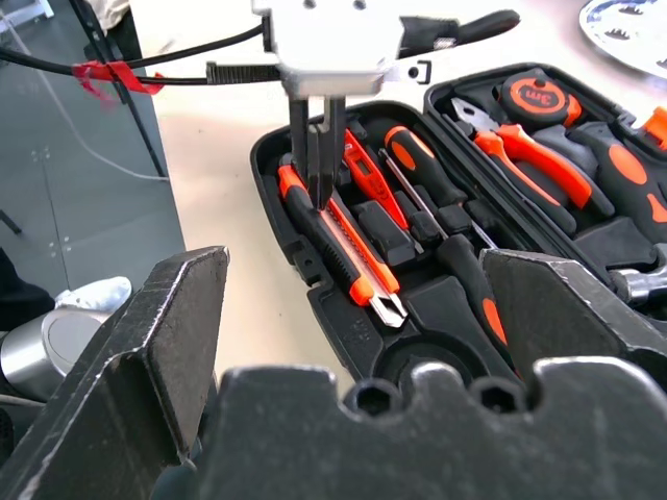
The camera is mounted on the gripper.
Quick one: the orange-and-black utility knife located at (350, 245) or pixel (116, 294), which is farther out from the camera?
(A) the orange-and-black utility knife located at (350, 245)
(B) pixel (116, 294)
B
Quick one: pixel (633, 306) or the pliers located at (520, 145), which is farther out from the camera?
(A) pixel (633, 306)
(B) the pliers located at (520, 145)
B
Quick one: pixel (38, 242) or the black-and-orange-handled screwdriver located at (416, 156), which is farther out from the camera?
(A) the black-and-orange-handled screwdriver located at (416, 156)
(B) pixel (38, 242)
B
